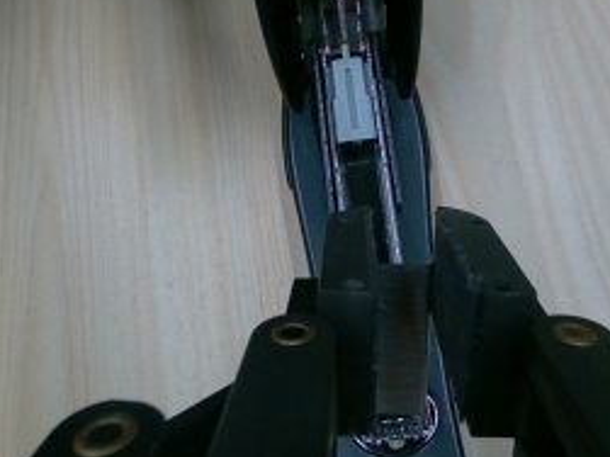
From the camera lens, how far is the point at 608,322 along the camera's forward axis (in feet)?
0.578

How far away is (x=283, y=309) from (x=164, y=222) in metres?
0.058

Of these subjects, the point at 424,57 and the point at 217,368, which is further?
the point at 424,57

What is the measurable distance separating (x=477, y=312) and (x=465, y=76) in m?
0.156

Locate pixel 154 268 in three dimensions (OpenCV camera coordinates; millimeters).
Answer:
(-56, 15, 203)

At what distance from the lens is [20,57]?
0.234 m

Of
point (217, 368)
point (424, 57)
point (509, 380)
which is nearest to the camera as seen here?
point (509, 380)

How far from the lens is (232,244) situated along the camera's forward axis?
0.201 meters

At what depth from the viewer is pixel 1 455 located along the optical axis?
0.193 meters

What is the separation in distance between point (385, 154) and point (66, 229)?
0.418 feet

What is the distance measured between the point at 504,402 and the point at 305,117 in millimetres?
134

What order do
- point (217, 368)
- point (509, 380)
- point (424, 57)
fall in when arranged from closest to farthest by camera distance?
1. point (509, 380)
2. point (217, 368)
3. point (424, 57)

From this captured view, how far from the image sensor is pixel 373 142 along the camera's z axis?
0.545ft

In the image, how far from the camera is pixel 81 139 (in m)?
0.221

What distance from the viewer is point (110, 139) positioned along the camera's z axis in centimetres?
21.9

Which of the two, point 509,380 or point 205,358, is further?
point 205,358

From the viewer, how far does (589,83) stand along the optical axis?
0.199 m

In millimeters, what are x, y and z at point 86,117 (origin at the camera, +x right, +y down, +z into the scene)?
(-88, -45, 223)

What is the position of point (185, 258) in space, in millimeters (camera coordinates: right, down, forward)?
(-44, 11, 202)

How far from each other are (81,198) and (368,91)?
0.399 ft

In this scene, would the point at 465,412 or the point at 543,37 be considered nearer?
the point at 465,412

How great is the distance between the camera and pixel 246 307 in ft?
0.638

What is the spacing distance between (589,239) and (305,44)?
0.123 m
